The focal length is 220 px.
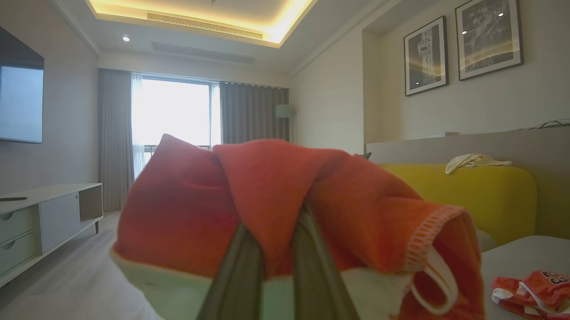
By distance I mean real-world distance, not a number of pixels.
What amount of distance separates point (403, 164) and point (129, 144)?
3027 mm

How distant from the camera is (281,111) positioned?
3.662 meters

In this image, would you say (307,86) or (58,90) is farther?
(307,86)

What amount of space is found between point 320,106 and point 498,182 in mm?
2173

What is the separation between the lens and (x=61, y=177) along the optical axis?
179.3cm

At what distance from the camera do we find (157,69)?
9.523 ft

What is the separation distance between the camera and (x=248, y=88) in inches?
137.40

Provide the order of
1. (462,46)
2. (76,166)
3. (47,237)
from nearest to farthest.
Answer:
(47,237), (462,46), (76,166)

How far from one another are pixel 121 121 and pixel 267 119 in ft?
6.583

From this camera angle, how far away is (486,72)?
1.461m

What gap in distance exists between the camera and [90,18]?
7.068 ft

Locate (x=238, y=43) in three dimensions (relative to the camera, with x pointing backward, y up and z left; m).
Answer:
(-2.790, 1.423, 0.589)

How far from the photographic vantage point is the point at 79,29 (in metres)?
2.118

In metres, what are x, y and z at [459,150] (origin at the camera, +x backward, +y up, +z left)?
(-1.417, 0.022, -1.162)

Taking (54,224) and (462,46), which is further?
(462,46)

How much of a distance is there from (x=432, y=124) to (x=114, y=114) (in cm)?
346.6

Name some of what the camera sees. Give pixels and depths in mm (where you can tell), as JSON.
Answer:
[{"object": "crumpled red jersey", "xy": [530, 289]}, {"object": "grey cushion", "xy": [511, 258], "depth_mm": 731}]

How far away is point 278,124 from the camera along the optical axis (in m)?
3.730
